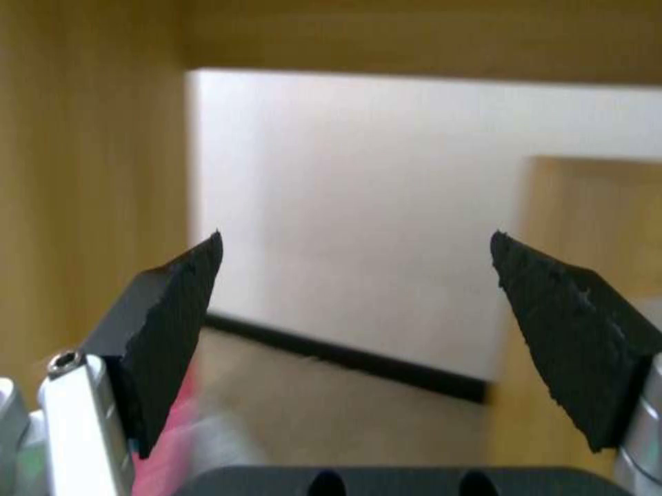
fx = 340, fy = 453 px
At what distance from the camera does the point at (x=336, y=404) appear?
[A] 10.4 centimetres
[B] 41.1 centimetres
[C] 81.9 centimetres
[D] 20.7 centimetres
C
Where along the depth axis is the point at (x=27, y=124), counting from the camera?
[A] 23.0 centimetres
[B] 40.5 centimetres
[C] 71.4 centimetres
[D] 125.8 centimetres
B
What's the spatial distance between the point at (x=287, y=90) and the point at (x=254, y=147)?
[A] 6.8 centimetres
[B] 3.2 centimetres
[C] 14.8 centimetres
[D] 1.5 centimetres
C
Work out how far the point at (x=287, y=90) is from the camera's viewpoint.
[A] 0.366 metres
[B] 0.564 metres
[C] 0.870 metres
C
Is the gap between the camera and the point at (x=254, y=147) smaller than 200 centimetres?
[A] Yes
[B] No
A
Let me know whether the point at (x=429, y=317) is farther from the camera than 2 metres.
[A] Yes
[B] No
B
